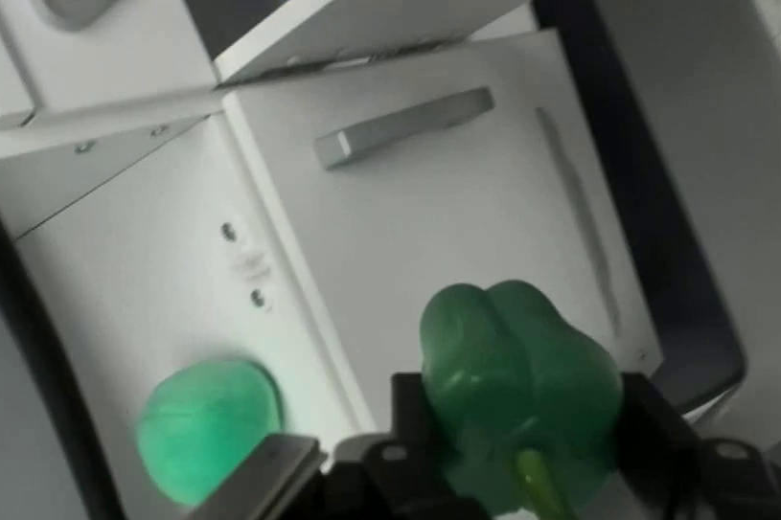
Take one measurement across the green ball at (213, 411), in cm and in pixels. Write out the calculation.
Physical size ≈ 6.6 cm
Endpoints: (147, 473), (261, 367)
Apparent size = √((261 − 147)² + (473 − 367)²) = 156 px
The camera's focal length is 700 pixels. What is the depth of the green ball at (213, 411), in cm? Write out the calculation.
Depth = focal length × physical size ÷ apparent size = 700 × 6.6 ÷ 156 = 29.6 cm
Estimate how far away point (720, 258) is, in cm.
32.4
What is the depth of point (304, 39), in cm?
27.7
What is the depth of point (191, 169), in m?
0.296
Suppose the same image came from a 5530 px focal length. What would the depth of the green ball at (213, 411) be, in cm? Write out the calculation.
Depth = focal length × physical size ÷ apparent size = 5530 × 6.6 ÷ 156 = 234.0 cm
